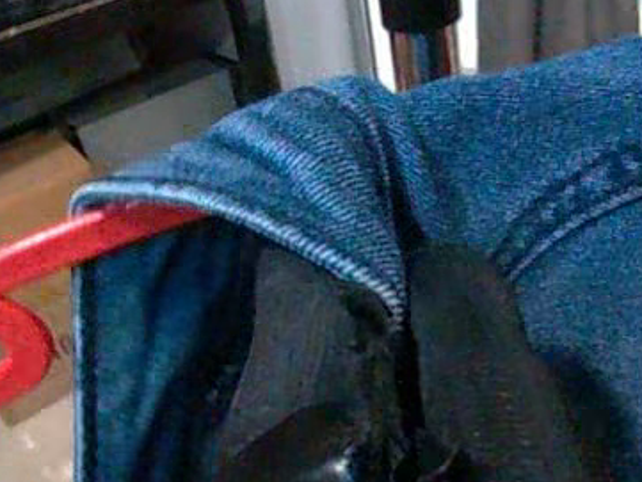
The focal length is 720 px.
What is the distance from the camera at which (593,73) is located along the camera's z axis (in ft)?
0.36

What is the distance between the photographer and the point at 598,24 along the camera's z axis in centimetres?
91.6

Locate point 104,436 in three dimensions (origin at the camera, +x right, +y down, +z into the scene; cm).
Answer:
(-4.0, 3.6, 13.4)

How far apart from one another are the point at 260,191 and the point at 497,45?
1006 millimetres

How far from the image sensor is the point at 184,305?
126 mm

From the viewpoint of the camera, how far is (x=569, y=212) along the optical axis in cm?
10.5

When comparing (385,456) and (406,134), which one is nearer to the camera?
(385,456)

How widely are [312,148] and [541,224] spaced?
3.8 centimetres

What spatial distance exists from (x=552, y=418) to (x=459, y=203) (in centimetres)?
4.9

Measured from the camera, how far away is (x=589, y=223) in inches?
4.13

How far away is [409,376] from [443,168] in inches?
1.68

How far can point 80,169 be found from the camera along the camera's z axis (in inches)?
47.31

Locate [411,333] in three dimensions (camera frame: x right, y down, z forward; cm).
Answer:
(0.9, 1.0, 7.6)

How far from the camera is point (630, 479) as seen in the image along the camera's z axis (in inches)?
4.18

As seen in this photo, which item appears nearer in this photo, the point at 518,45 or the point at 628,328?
the point at 628,328

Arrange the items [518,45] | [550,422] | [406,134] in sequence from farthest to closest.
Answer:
[518,45], [406,134], [550,422]

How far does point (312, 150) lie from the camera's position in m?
0.09

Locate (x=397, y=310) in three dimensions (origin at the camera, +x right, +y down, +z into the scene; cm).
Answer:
(0.8, 0.7, 7.7)

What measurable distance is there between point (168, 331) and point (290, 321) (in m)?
0.06

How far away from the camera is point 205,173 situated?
9.4 cm

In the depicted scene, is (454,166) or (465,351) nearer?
(465,351)

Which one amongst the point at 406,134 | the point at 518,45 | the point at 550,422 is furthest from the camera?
the point at 518,45
